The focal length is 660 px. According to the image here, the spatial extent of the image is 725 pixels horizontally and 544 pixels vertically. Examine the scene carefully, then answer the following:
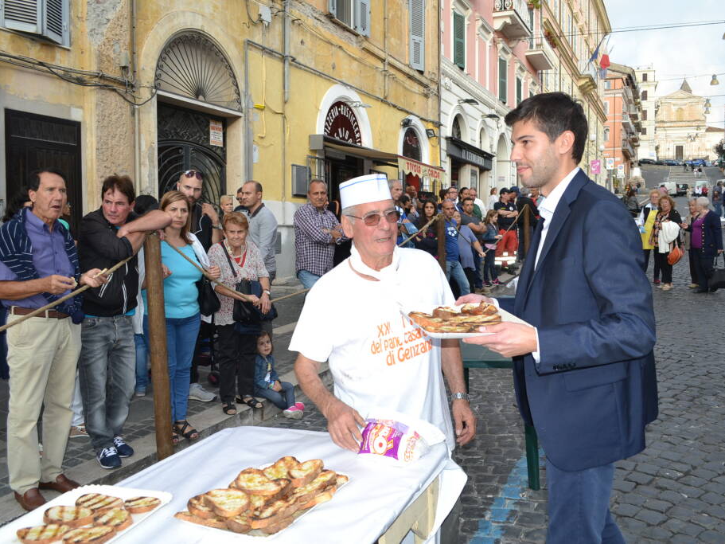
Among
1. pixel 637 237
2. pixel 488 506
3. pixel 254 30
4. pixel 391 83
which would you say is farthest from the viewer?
pixel 391 83

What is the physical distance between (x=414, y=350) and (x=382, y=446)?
0.63 meters

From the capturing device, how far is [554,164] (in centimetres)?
232

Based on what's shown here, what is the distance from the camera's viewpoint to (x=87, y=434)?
17.3 feet

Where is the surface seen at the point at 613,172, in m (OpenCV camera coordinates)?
(26.40, -10.45, 68.93)

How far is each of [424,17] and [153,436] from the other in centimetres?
1754

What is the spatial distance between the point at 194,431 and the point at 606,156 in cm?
7724

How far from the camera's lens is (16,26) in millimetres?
7930

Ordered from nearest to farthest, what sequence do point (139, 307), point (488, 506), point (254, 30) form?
1. point (488, 506)
2. point (139, 307)
3. point (254, 30)

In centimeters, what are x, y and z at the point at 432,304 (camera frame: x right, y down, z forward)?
(30, 14, 282)

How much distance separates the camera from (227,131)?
12.3 m

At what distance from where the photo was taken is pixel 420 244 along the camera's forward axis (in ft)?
33.2

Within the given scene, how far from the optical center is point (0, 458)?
4660mm

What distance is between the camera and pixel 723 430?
5.12m

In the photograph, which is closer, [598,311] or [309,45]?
[598,311]

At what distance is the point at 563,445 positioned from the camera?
2168 mm

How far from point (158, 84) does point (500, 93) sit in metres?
21.2

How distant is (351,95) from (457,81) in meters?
8.17

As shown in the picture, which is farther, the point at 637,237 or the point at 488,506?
the point at 488,506

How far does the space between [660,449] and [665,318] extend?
6060 millimetres

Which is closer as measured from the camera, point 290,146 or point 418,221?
point 418,221

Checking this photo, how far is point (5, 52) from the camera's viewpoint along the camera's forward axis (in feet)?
26.0

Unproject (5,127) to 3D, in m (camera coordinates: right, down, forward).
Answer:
(-4.25, -1.73, 8.03)
